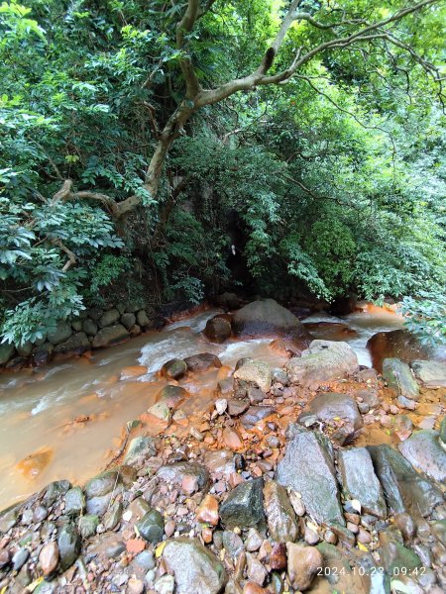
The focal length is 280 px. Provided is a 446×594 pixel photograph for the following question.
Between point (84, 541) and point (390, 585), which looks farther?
point (84, 541)

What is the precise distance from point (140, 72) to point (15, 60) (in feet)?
4.99

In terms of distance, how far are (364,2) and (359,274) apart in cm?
446

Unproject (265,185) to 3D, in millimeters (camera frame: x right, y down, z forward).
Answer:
(830, -2198, 5562)

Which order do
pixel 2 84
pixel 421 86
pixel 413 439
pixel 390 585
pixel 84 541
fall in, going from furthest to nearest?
pixel 421 86 > pixel 2 84 > pixel 413 439 > pixel 84 541 > pixel 390 585

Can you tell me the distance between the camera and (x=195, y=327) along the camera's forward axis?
21.8 ft

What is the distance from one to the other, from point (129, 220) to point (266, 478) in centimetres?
509

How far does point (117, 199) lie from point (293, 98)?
14.3 ft

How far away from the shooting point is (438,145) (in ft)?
33.8

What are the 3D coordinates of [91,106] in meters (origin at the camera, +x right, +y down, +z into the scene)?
(-1.55, -2.26, 3.34)

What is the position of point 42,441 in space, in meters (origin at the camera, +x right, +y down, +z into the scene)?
(-2.10, 1.67, 3.28)

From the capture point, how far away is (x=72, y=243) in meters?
3.86

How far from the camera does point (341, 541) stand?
1995 mm

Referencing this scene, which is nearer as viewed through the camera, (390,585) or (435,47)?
(390,585)

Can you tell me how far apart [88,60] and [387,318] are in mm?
7816

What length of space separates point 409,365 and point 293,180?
408 cm

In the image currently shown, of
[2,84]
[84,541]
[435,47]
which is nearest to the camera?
[84,541]

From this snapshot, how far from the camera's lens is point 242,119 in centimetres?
738

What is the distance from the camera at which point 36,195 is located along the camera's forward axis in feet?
10.5

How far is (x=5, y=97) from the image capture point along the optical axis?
256cm

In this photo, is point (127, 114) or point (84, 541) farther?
point (127, 114)

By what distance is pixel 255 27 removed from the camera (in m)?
6.51

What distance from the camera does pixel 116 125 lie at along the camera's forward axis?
13.8ft
